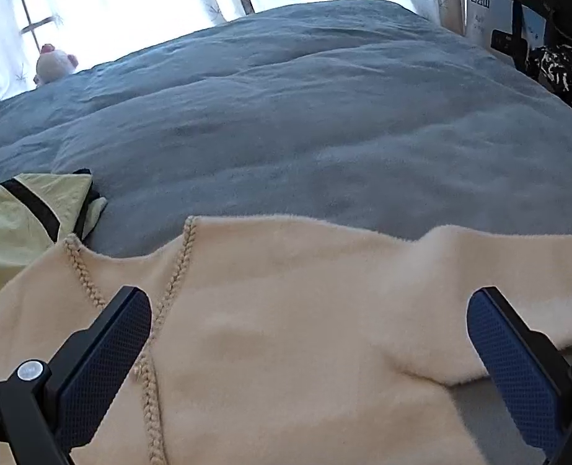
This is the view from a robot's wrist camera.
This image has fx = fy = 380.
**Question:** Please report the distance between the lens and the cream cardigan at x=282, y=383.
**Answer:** Around 32.9 cm.

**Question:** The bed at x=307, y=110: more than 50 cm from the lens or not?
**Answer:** Yes.

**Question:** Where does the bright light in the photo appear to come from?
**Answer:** Bright light comes from the window area behind pale curtains at the top of the photo.

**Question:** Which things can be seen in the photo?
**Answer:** A cream garment with braided trim, a grey bed cover, a pale yellow item with a black stripe, a small pink plush-like object, pale curtains and two dark gripper fingers are in view.

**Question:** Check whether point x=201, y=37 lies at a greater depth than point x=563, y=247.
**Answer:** Yes.

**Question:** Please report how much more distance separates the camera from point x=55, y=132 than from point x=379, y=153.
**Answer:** Around 21.5 cm.

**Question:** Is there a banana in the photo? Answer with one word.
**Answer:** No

